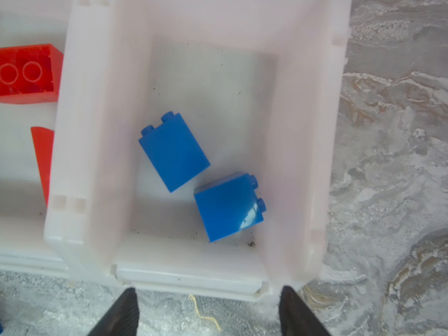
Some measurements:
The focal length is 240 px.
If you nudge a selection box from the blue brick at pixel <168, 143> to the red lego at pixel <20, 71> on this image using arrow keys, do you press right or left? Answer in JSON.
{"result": "left"}
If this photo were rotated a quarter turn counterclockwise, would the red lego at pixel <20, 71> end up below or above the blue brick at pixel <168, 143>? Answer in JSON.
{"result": "below"}
